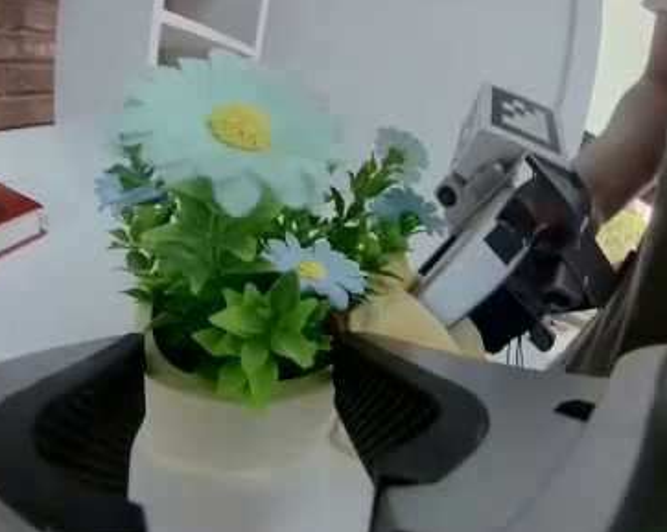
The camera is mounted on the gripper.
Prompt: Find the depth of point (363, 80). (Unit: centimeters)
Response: Roughly 69.9 centimeters from the viewpoint.

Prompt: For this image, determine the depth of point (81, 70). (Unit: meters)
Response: About 0.212 meters.

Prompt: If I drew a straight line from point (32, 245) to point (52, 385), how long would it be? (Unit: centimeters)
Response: ~28.1 centimeters

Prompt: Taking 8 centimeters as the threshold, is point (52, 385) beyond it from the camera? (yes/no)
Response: no

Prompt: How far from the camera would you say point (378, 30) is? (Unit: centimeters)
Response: Roughly 62.3 centimeters from the viewpoint.

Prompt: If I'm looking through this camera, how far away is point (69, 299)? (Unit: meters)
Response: Looks like 0.166 meters.

